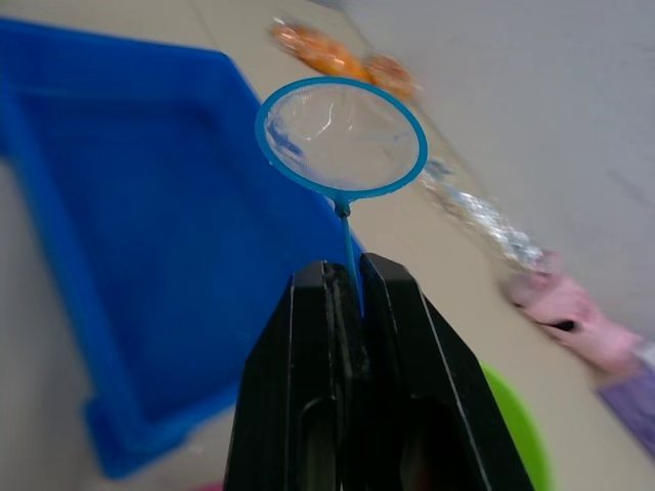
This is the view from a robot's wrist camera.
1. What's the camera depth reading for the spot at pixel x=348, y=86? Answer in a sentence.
The spot at pixel x=348, y=86 lies at roughly 0.179 metres from the camera.
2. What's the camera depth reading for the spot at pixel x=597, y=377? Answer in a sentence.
The spot at pixel x=597, y=377 lies at roughly 0.490 metres from the camera.
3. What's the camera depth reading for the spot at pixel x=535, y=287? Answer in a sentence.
The spot at pixel x=535, y=287 lies at roughly 0.505 metres from the camera.
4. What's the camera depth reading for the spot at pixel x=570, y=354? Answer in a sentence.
The spot at pixel x=570, y=354 lies at roughly 0.494 metres from the camera.
